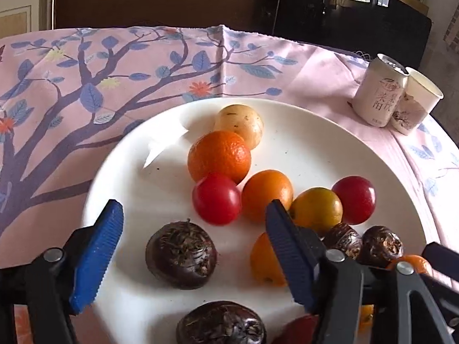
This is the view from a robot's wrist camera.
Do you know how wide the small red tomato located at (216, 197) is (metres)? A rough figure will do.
0.03 m
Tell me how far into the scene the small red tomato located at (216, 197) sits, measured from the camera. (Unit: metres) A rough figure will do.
0.16 m
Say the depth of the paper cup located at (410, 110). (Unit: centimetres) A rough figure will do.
27 cm
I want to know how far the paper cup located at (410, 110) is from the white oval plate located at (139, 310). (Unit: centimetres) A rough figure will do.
39 cm
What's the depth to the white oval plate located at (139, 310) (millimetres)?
115 mm
